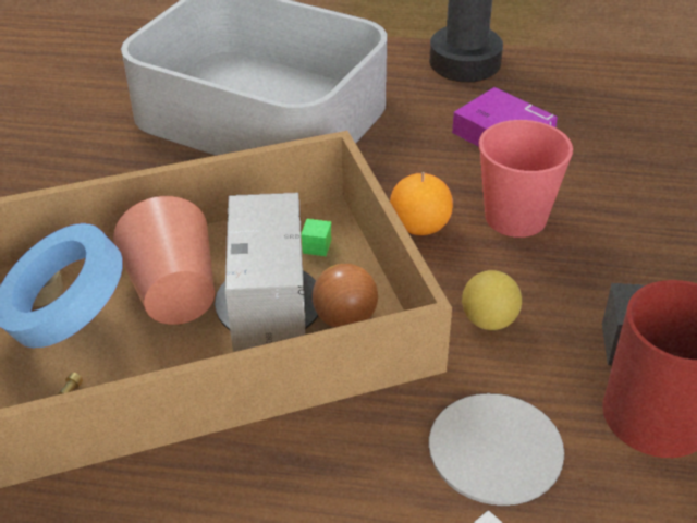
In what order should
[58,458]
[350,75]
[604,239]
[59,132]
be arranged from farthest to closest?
[59,132]
[350,75]
[604,239]
[58,458]

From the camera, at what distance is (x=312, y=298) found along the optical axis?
2.864ft

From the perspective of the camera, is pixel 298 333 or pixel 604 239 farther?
pixel 604 239

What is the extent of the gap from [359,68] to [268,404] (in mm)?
405

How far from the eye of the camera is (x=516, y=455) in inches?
29.38

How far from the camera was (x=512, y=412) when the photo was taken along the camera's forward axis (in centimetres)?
77.8

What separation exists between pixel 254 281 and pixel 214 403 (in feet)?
0.33

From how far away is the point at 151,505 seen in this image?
72.0cm

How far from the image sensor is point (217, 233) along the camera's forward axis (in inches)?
37.26

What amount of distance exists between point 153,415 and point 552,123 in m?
0.55

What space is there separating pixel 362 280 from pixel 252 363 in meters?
0.14

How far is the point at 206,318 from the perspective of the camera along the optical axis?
86.0 cm

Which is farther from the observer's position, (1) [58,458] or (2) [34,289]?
(2) [34,289]

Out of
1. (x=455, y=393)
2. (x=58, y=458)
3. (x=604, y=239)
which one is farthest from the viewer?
(x=604, y=239)

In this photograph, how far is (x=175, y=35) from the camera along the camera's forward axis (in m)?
1.13

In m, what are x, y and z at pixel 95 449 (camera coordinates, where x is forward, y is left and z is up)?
(0.738, 0.192, -0.142)

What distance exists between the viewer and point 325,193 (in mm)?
980

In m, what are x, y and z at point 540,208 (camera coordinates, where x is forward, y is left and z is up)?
(0.919, -0.181, 0.050)

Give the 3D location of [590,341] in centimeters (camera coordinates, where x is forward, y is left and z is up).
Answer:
(84.1, -20.9, -6.9)

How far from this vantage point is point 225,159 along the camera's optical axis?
0.92 m

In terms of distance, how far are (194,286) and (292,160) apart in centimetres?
18.8

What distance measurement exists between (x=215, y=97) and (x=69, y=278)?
24.0 cm

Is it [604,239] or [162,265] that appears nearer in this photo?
[162,265]
